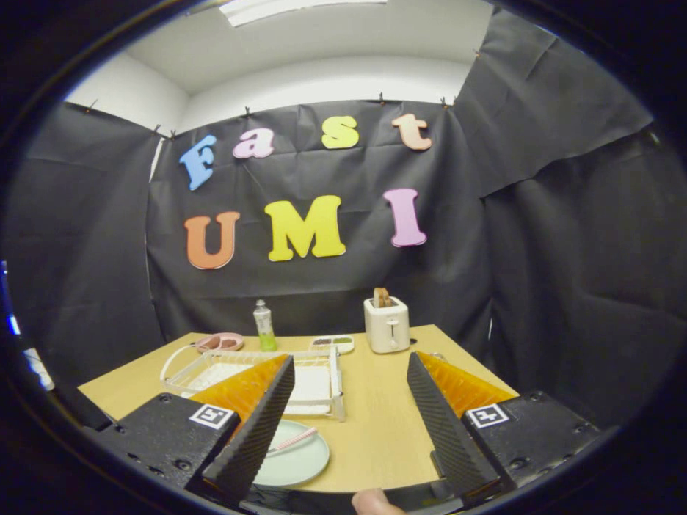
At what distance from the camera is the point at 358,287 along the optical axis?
3.419 feet

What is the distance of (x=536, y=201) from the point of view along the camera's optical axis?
1.914ft

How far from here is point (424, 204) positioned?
1.040 meters

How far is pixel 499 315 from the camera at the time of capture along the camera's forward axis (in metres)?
0.895

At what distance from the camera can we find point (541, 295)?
0.601 metres

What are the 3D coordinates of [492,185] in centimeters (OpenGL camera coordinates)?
(66.7, 37.9, -86.5)

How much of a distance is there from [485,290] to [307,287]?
84.8 centimetres

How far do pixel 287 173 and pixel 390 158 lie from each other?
51.3 cm

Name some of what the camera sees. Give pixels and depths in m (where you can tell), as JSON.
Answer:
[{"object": "pink striped handle", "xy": [293, 440]}, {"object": "white toaster", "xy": [387, 324], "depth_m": 0.702}, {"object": "white wire dish rack", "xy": [318, 379]}, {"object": "small white tray", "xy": [332, 342]}, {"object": "green-bottomed bottle", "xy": [265, 326], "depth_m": 0.779}, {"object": "wooden table", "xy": [384, 428], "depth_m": 0.315}]

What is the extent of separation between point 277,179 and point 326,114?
533 mm

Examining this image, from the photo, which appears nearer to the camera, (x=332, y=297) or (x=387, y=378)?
(x=387, y=378)

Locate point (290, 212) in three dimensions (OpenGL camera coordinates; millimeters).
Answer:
(-248, 241, -1067)

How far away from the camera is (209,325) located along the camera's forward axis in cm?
102.6

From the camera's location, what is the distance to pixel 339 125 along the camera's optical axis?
108.9 cm

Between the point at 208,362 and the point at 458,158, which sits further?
the point at 458,158

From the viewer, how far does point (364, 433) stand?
0.303 m

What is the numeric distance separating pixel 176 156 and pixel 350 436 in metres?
1.670

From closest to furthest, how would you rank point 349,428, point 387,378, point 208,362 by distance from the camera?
point 349,428 < point 387,378 < point 208,362
